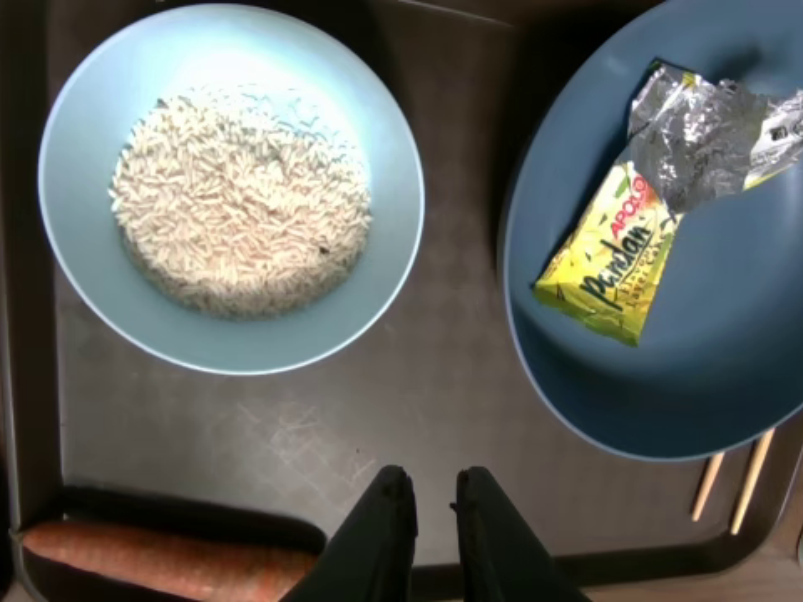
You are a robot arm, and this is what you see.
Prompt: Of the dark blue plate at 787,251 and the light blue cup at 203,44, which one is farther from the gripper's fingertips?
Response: The dark blue plate.

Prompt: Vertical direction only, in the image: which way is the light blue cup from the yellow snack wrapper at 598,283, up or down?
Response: Up.

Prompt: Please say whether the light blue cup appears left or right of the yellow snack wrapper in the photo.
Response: Left.

